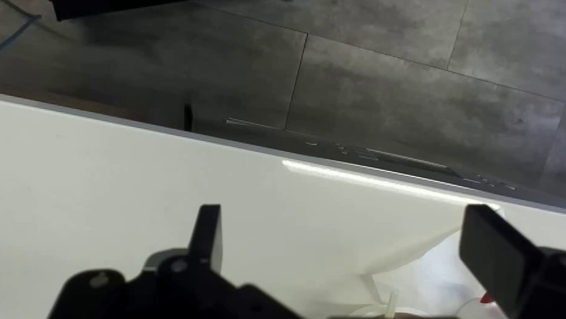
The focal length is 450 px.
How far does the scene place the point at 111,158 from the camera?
0.433m

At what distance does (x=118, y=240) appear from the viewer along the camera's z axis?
453 mm

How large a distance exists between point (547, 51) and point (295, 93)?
2.617ft

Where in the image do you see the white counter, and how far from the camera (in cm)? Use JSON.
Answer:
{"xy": [79, 198], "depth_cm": 43.6}

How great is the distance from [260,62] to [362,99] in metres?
0.331

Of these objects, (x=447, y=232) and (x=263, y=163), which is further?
(x=447, y=232)

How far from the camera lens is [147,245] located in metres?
0.460

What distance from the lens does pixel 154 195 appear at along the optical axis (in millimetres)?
449

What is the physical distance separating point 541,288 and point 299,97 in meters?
1.250

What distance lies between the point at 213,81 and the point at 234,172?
0.864 meters

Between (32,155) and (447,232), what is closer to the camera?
(32,155)

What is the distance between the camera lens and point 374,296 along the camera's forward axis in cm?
52.6

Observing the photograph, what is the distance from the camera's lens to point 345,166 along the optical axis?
1.593 feet

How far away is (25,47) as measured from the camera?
1.168 meters

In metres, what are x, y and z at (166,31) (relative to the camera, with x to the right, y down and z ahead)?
(-0.322, -0.352, 1.225)

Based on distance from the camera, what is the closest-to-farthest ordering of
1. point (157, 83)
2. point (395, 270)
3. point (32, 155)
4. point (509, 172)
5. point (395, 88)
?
point (32, 155)
point (395, 270)
point (157, 83)
point (395, 88)
point (509, 172)

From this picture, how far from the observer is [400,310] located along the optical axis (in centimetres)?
52.5

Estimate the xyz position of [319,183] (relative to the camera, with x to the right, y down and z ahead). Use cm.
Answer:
(3.9, 2.6, 48.1)
